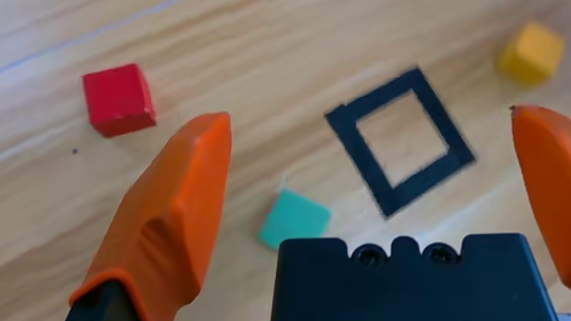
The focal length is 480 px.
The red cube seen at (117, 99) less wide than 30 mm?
no
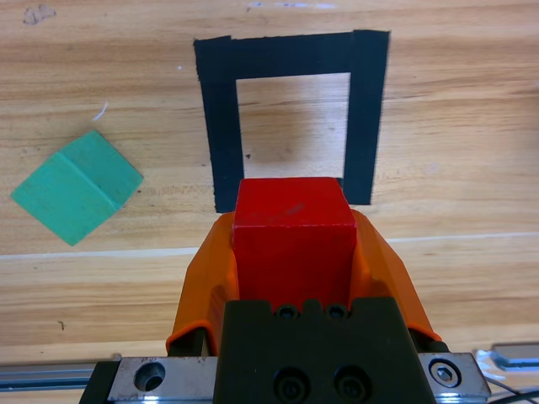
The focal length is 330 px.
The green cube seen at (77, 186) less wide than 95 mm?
yes
